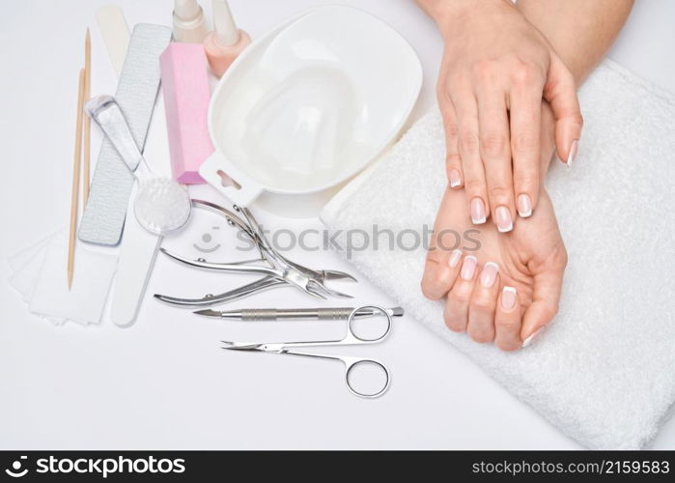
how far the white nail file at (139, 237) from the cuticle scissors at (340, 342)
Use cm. 12.8 centimeters
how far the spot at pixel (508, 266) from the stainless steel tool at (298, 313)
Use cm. 11.6 centimeters
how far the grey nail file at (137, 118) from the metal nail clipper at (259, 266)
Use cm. 12.3 centimeters
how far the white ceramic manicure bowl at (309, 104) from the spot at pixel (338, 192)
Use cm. 6.7 centimeters
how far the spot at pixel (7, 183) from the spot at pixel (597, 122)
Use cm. 34.3 centimeters
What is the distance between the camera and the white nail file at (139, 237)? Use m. 0.592 meters
